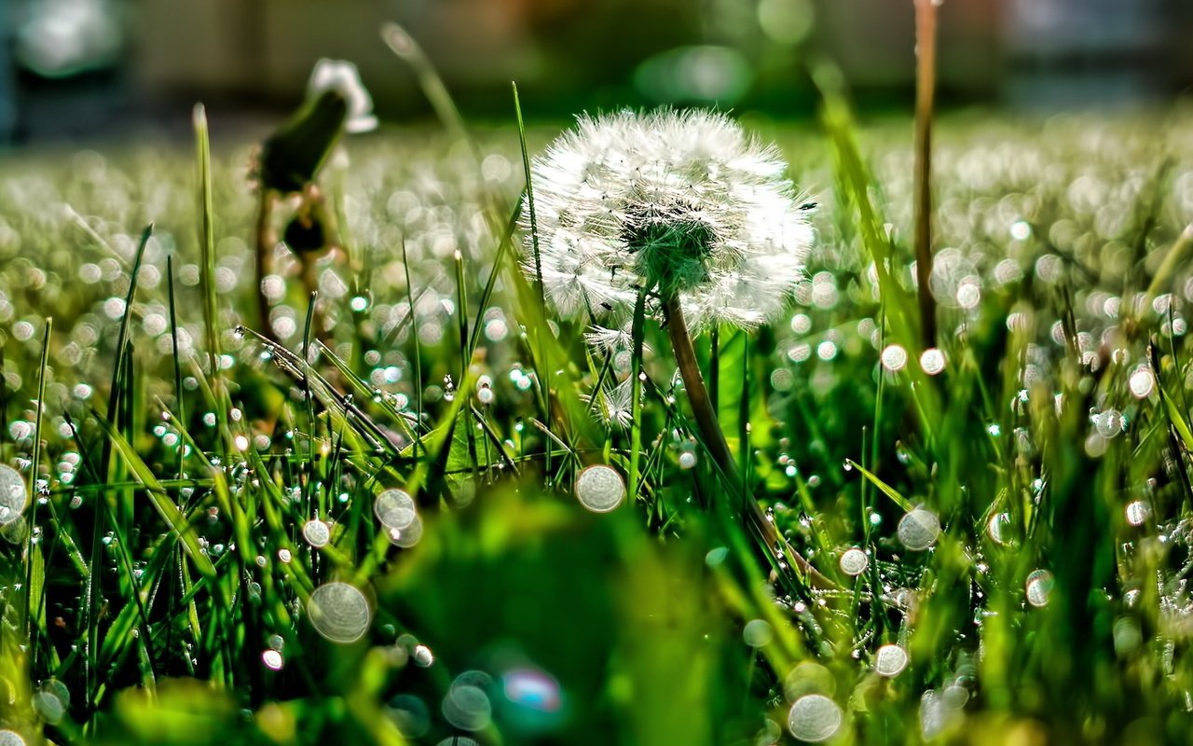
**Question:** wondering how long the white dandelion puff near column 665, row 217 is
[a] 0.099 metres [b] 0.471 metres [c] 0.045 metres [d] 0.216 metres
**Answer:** c

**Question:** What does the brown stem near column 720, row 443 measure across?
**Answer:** 0.003 metres

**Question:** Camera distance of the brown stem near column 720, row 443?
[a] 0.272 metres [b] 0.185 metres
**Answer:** a

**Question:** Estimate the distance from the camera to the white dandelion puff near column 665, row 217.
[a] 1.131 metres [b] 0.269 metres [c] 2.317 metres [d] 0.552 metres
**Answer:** b

